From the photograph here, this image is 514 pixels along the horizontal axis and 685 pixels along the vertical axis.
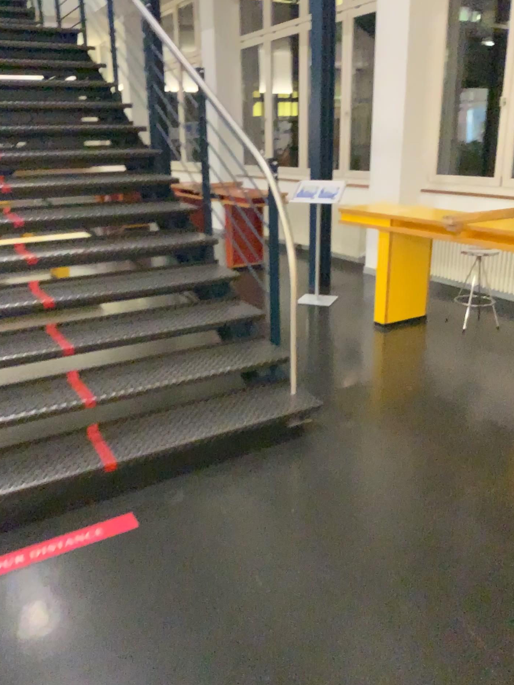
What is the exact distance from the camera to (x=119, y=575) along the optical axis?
206 cm

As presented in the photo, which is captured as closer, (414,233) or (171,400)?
(171,400)

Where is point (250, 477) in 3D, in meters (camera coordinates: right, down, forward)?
(-0.03, 0.60, 2.64)

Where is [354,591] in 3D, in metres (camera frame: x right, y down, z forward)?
(0.32, 0.83, 1.96)

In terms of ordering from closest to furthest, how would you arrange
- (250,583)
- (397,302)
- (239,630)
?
1. (239,630)
2. (250,583)
3. (397,302)

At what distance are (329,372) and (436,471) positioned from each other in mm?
1201

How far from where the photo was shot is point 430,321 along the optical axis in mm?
4727

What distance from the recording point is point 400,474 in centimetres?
263

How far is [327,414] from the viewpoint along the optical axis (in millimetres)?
3212

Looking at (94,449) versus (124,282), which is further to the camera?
(124,282)

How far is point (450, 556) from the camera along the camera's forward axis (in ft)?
6.91

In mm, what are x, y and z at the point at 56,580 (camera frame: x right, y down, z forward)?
(-697, 828, 2044)

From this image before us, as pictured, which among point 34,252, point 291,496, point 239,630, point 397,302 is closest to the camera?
point 239,630

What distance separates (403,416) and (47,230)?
2.38m

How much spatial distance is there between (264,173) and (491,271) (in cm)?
250

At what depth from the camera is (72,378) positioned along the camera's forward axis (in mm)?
2761

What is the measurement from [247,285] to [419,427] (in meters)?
1.32

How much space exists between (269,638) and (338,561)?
0.42 meters

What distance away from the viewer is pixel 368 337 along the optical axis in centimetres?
441

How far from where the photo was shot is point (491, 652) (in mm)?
1721

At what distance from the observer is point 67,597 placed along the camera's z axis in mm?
1968

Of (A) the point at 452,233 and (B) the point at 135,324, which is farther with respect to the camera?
(A) the point at 452,233

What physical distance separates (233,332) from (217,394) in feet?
1.84
